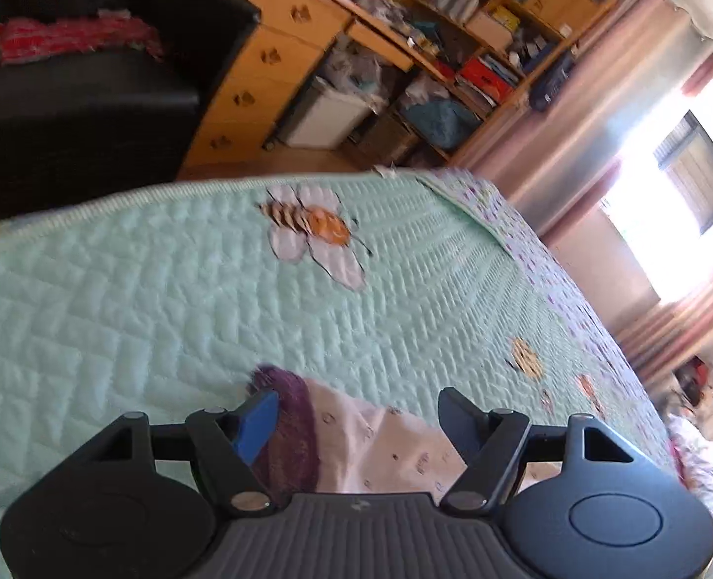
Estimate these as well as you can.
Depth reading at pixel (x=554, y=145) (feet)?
5.9 ft.

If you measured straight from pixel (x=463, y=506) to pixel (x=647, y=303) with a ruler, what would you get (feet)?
9.1 ft.

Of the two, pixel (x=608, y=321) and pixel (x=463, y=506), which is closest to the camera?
Pixel (x=463, y=506).

